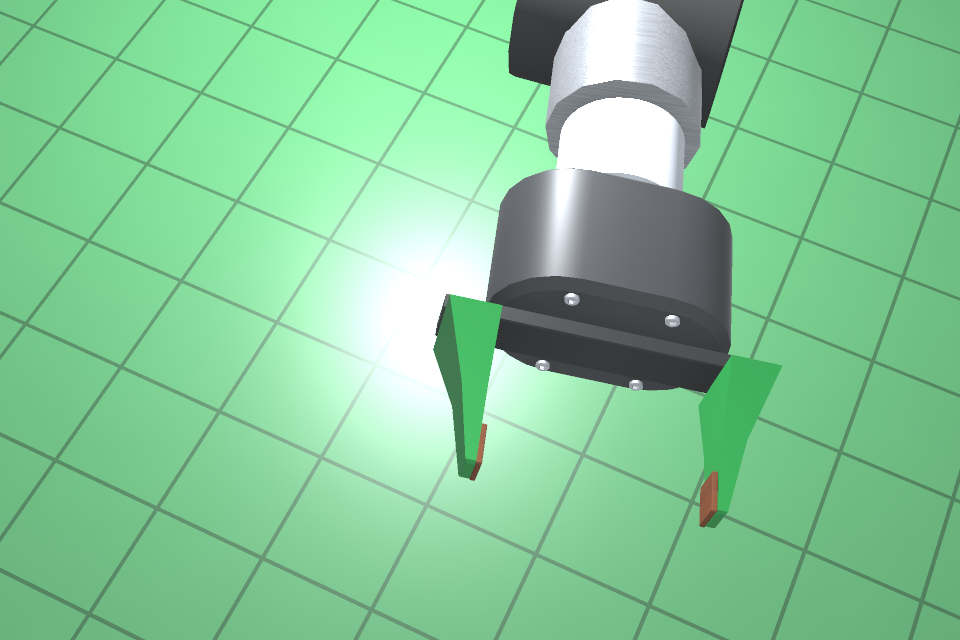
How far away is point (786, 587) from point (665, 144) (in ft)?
0.641

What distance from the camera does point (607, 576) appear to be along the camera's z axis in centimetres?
54.3

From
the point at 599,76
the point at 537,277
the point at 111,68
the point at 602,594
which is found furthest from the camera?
the point at 111,68

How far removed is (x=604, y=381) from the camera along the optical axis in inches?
18.40

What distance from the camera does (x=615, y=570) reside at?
54.4 centimetres

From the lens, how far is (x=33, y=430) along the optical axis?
56.8cm

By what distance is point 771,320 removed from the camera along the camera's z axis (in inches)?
23.96

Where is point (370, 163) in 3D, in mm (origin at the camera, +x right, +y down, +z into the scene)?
(-54, -77, 648)

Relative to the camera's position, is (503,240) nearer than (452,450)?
Yes

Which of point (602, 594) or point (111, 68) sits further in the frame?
point (111, 68)

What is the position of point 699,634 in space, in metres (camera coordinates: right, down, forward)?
(0.088, 0.127, 0.532)

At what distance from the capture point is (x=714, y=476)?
419 millimetres

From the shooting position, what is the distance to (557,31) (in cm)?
51.5

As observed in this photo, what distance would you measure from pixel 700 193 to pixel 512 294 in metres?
0.239

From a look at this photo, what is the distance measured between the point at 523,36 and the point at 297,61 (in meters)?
0.195

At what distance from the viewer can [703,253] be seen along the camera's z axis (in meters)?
0.444

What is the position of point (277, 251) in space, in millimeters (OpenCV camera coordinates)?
(-95, -32, 619)

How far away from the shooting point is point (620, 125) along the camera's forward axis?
1.553 ft

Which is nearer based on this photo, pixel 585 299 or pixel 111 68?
pixel 585 299

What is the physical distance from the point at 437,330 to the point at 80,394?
0.211m

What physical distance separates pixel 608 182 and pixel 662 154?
32 mm

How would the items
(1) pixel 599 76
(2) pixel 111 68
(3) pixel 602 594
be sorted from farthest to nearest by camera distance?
1. (2) pixel 111 68
2. (3) pixel 602 594
3. (1) pixel 599 76

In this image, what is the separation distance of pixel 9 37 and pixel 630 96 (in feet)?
1.193
